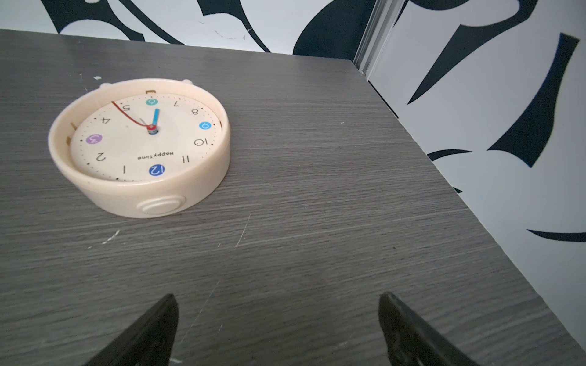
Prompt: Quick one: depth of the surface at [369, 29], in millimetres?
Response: 377 mm

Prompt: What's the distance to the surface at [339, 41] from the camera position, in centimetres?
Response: 39.3 cm

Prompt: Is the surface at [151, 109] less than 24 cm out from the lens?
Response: Yes

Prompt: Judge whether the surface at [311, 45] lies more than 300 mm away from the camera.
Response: Yes

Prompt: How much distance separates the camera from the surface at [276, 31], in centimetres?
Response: 35.9 cm

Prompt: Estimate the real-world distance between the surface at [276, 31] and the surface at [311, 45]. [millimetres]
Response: 72 mm

